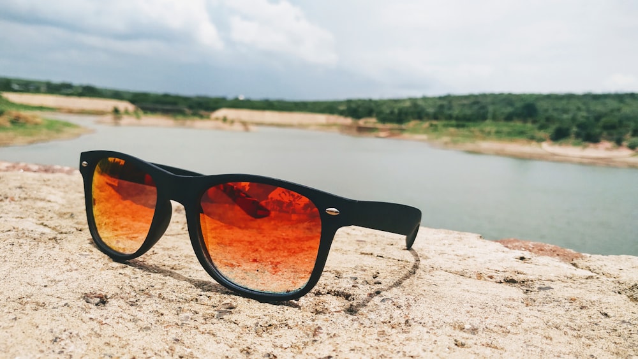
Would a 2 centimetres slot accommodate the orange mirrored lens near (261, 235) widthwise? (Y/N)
N

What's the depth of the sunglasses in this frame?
18.1 centimetres

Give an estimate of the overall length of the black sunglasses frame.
13.9 centimetres

